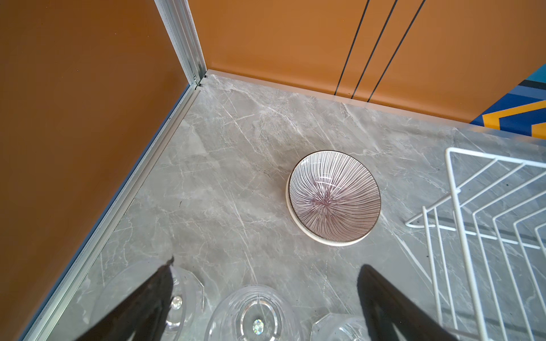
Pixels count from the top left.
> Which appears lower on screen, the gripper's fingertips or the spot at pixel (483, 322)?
the spot at pixel (483, 322)
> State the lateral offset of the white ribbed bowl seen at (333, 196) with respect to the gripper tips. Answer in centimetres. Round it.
10 centimetres right
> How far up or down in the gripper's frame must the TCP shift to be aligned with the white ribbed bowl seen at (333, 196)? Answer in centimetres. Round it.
8 centimetres down
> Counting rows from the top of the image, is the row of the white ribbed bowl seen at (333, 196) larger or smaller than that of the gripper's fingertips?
smaller
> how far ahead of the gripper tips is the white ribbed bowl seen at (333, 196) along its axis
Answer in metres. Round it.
roughly 0.17 metres
